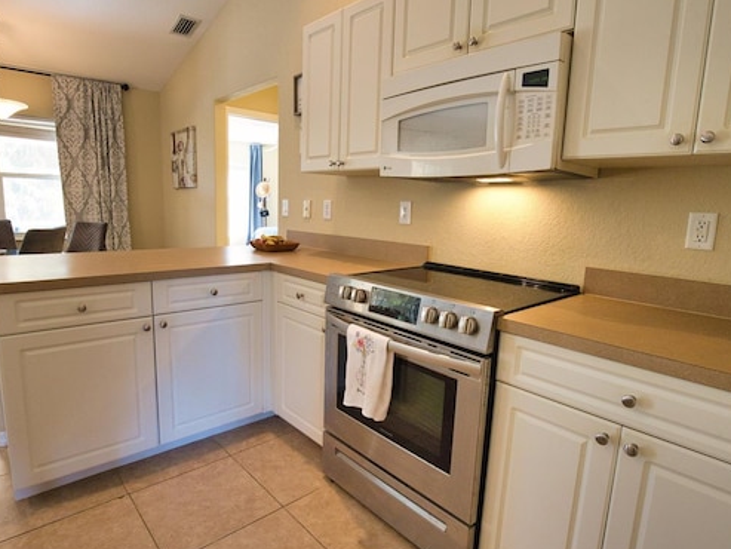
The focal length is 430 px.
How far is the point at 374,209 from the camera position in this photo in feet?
8.01

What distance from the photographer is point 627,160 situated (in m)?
1.41

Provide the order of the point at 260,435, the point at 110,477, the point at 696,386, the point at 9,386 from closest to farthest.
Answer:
the point at 696,386, the point at 9,386, the point at 110,477, the point at 260,435

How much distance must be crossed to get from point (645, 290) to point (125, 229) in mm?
4917

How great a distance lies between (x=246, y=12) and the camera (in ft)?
10.9

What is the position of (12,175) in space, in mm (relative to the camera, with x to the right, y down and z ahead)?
(-3626, -1013, 4255)

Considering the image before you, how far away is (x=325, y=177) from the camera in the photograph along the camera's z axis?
273 centimetres

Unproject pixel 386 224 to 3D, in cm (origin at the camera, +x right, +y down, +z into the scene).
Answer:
(11, -28, 239)

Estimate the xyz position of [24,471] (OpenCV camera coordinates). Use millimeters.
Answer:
(-1341, 771, 1651)

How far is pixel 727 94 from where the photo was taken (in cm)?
112

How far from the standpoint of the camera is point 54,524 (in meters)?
1.61

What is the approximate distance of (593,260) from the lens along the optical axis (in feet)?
5.40

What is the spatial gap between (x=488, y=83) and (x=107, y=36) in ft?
12.7

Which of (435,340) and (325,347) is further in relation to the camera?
(325,347)

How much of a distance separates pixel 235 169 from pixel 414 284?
713cm

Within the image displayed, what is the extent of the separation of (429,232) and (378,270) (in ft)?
1.22

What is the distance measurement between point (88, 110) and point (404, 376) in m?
4.66

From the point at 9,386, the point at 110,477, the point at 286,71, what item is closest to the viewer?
the point at 9,386

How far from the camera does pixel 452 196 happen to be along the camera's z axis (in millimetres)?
2053

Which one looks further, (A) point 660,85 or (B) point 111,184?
(B) point 111,184

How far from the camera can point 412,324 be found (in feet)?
4.82

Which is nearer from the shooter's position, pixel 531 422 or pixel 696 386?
pixel 696 386

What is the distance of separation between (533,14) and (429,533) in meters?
1.79
